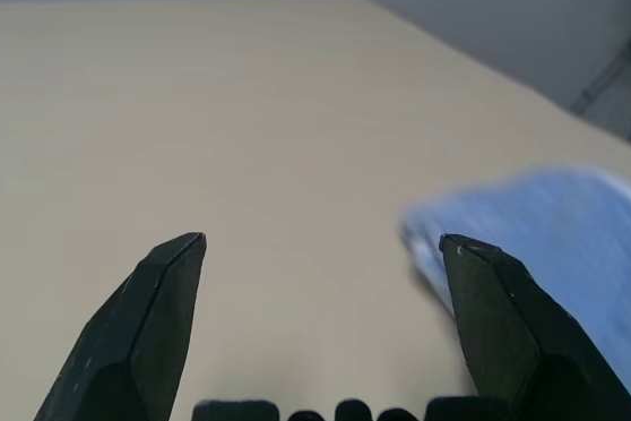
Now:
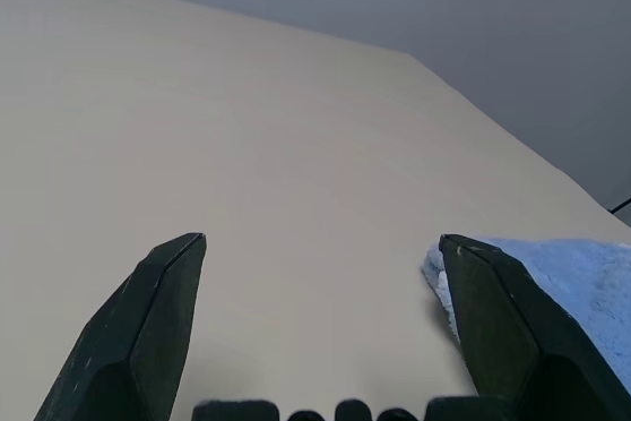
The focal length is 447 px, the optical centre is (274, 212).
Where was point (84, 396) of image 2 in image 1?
on the gripper
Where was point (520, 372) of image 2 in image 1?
on the gripper
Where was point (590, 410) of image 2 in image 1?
on the gripper
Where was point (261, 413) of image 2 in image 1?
on the gripper
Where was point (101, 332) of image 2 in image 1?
on the gripper
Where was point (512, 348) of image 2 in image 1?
on the gripper
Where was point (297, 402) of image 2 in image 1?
out of view
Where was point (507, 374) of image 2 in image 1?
on the gripper
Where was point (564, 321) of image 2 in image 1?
on the gripper
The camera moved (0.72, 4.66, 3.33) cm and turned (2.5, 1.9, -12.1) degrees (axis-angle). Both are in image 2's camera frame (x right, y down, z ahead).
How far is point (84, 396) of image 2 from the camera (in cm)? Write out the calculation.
Match in image 1: it moves with the camera, so can't triangulate
Depth ≈ 6.7 cm
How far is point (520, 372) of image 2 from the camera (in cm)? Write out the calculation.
Match in image 1: it moves with the camera, so can't triangulate
Depth ≈ 8.0 cm
